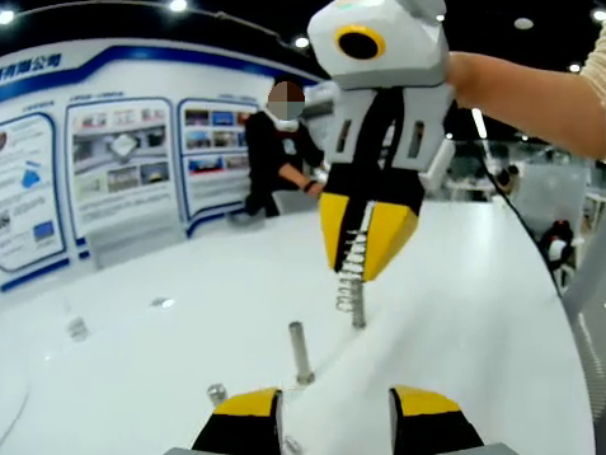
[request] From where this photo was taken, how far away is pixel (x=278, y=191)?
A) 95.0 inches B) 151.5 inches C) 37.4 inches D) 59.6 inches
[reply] D
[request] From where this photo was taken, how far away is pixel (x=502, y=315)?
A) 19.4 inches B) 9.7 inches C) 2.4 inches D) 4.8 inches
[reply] B
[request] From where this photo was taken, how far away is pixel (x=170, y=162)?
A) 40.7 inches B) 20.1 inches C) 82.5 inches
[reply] C
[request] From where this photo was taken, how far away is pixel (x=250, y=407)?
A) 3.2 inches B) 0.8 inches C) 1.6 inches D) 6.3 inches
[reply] A
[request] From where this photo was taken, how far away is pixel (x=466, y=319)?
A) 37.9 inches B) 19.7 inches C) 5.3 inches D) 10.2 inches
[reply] D
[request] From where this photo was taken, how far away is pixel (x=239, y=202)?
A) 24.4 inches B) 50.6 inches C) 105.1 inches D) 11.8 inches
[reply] C
